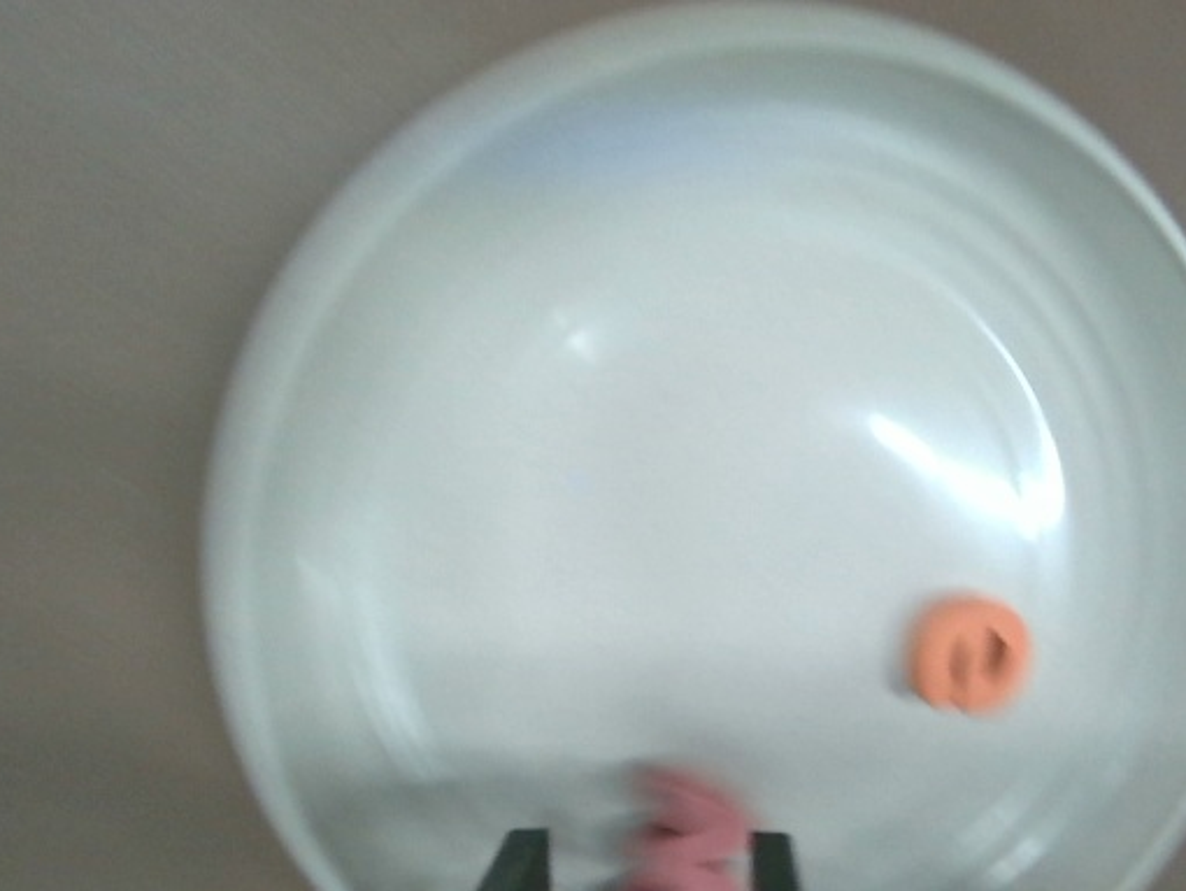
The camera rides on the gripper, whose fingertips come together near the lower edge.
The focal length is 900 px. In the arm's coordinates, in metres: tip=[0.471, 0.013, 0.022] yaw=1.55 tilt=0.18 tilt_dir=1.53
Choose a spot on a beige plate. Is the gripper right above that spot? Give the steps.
Beige plate: pixel (547, 419)
Going straight down, the gripper lands at: (638, 832)
Gap right in the image ≈ -0.016 m
Gap up in the image ≈ 0.086 m
Image right, in the arm's axes = (cos(yaw), sin(yaw)) = (cos(1.55), sin(1.55)) = (0.021, 1.000)
Image up, in the arm's axes = (-sin(yaw), cos(yaw)) = (-1.000, 0.021)
Move = gap right * image right + gap up * image up = -0.016 * (0.021, 1.000) + 0.086 * (-1.000, 0.021) = (-0.086, -0.014) m
New position = tip + move = (0.471, 0.013) + (-0.086, -0.014) = (0.385, -0.001) m
Length of the move = sqrt((-0.086)^2 + (-0.014)^2) = 0.087 m
Lined up (within 0.02 m)? 0.087 >= 0.02, so no
